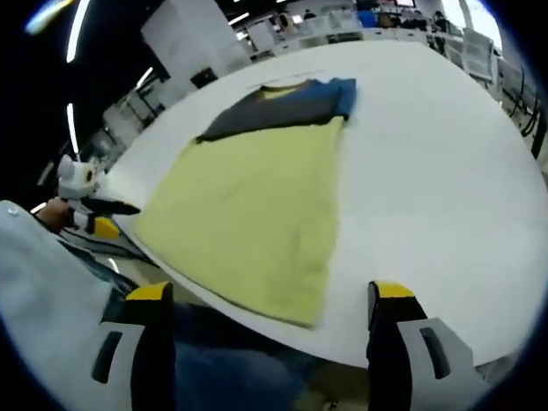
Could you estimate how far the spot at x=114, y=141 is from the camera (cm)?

392.1 centimeters

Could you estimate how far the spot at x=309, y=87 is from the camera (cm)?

33.5 centimeters

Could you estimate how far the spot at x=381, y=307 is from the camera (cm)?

7.4 centimeters

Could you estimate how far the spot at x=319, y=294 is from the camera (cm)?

12.2 centimeters

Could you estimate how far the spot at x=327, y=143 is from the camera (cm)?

20.9 centimeters

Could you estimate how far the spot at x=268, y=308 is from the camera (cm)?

13.0 centimeters

